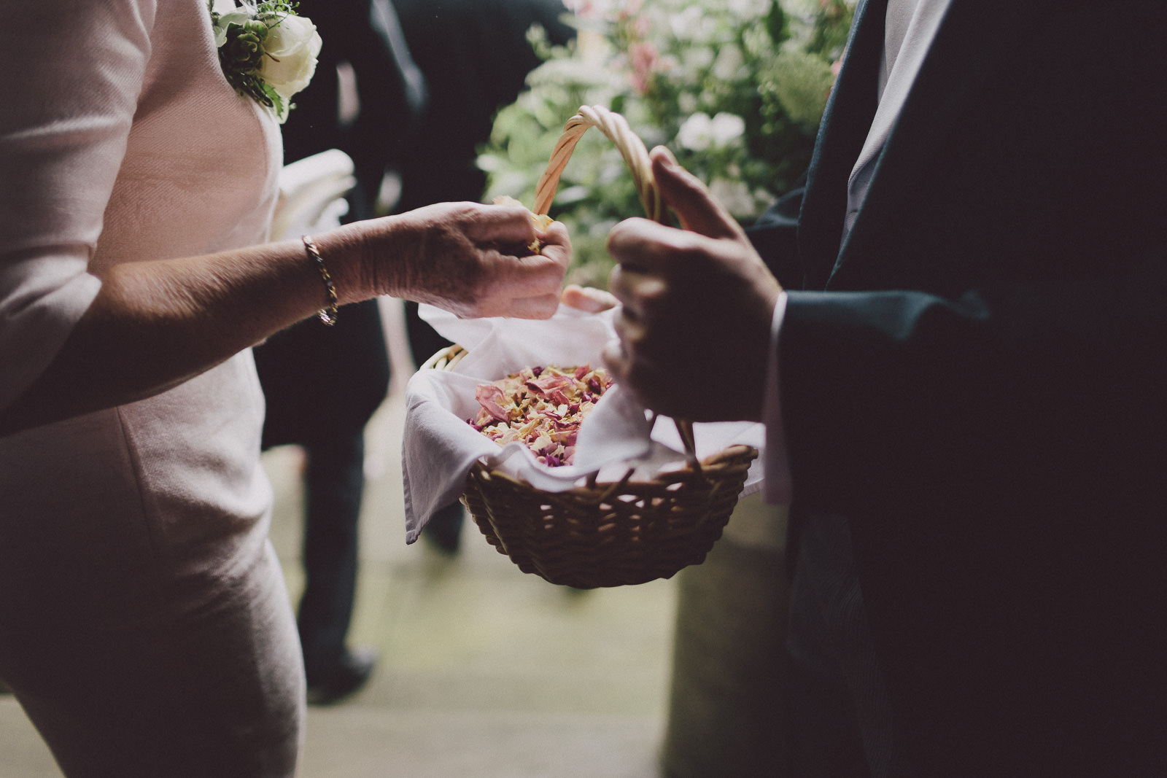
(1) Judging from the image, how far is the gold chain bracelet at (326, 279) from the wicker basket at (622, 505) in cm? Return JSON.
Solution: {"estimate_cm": 27.3}
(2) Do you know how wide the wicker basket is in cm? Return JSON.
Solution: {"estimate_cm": 20.2}
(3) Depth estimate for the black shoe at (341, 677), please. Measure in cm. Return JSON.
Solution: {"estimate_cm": 132.4}
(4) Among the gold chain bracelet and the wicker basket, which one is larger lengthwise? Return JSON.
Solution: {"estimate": "wicker basket"}
